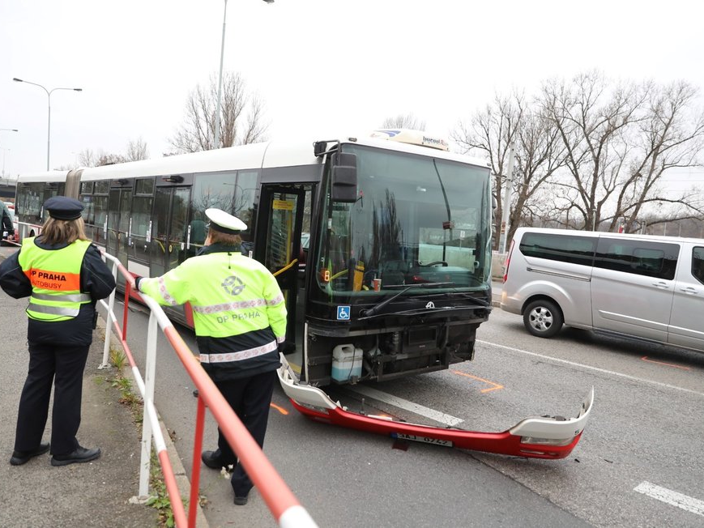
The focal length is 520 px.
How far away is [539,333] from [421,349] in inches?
194

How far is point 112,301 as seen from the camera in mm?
5233

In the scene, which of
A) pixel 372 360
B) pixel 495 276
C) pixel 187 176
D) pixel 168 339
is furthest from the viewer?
pixel 495 276

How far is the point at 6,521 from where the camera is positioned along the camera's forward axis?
2721 mm

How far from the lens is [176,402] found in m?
5.03

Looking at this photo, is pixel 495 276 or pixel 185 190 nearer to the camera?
pixel 185 190

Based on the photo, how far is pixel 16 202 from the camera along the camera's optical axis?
1783 centimetres

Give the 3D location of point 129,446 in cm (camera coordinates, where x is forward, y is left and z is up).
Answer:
(367, 158, -129)

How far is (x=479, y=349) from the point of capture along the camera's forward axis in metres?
8.05

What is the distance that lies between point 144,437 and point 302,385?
1.62m

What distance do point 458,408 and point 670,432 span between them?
6.67 ft

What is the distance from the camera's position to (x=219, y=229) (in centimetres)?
321

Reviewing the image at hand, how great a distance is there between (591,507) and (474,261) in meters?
2.76

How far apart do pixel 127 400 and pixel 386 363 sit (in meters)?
2.39

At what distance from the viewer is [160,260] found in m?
8.60

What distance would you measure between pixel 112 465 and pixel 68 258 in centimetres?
138

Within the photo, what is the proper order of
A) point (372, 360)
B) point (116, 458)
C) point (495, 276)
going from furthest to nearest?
point (495, 276) → point (372, 360) → point (116, 458)

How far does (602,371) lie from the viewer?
287 inches

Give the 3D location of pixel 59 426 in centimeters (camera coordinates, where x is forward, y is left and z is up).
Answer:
(332, 188, -104)

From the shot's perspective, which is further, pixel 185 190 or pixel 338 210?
pixel 185 190

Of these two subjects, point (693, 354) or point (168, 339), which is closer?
point (168, 339)

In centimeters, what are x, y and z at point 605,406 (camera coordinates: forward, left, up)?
(574, -278, -157)

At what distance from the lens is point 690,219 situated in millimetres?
35777
